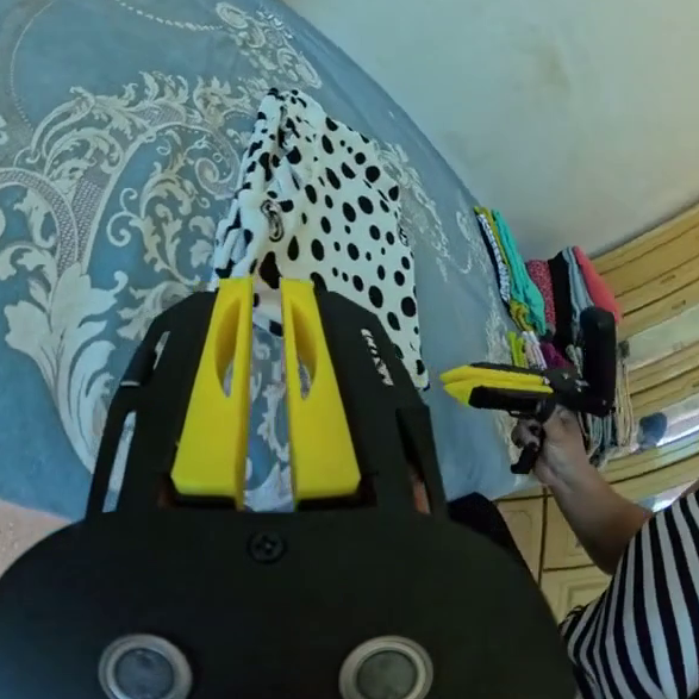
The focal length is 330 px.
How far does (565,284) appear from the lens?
5.057 feet

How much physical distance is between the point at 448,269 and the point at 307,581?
0.843 metres

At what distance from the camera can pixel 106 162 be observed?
0.685ft

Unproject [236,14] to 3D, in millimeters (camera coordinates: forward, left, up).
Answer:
(435, 192, 692)

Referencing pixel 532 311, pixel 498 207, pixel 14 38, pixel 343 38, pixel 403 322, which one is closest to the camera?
pixel 14 38

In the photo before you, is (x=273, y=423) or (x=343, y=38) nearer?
(x=273, y=423)

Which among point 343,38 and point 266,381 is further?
point 343,38

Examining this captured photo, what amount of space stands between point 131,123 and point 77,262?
0.581ft

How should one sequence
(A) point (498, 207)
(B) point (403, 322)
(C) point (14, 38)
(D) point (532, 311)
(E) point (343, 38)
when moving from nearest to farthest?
1. (C) point (14, 38)
2. (B) point (403, 322)
3. (E) point (343, 38)
4. (D) point (532, 311)
5. (A) point (498, 207)

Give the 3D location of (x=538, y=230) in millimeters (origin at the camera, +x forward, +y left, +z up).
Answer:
(1718, -1121, 618)

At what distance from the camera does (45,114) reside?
0.159 metres

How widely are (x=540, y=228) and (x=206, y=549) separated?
210.7 centimetres

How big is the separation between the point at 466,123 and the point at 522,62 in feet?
1.113

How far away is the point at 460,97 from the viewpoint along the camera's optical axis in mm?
1001

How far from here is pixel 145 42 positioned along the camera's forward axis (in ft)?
0.840

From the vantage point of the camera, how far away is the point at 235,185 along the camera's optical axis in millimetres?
333

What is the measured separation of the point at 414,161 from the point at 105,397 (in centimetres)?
100.3

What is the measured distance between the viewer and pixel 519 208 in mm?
1564

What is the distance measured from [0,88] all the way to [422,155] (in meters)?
1.113

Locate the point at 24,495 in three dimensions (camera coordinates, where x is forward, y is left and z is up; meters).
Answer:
(0.140, 0.203, -0.112)

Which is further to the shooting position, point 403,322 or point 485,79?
point 485,79

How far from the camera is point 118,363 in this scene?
0.196 meters

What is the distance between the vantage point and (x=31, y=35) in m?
0.130
